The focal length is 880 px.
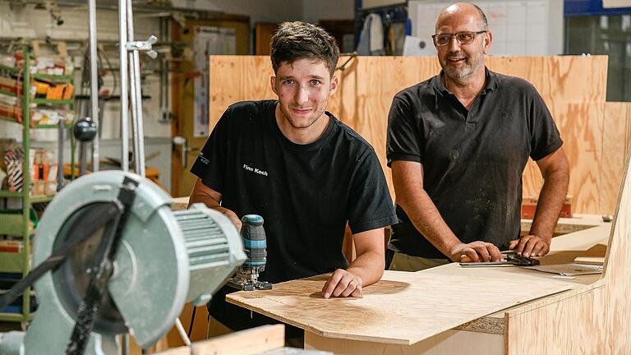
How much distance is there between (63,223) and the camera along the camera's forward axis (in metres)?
1.35

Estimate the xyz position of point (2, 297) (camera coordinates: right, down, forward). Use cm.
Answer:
(-48, 18, 133)

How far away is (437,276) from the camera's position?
275 cm

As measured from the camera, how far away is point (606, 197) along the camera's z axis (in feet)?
15.8

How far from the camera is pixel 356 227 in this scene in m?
2.61

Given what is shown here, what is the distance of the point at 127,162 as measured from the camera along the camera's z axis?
1.58 m

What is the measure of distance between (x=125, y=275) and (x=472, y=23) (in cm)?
237

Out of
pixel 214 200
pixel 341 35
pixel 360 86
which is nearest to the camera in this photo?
pixel 214 200

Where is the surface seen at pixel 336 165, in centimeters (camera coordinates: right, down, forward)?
(6, -4, 263)

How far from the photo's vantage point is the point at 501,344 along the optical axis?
7.36 ft

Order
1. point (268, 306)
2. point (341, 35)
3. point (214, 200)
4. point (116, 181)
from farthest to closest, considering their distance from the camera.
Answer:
point (341, 35) → point (214, 200) → point (268, 306) → point (116, 181)

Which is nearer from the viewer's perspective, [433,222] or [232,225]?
[232,225]

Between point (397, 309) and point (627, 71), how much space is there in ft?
14.2

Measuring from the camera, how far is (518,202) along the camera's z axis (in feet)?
11.5

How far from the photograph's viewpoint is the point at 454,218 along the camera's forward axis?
340cm

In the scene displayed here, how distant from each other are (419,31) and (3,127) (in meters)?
3.42

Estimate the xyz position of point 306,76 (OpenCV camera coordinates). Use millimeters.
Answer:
(-25, -289, 2514)

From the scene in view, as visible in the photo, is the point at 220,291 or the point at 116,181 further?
the point at 220,291

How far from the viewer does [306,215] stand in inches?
104

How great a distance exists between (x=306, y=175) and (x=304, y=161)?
43 mm

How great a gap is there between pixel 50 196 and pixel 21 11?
1973 millimetres

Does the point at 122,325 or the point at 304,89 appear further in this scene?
the point at 304,89

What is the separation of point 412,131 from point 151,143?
554cm
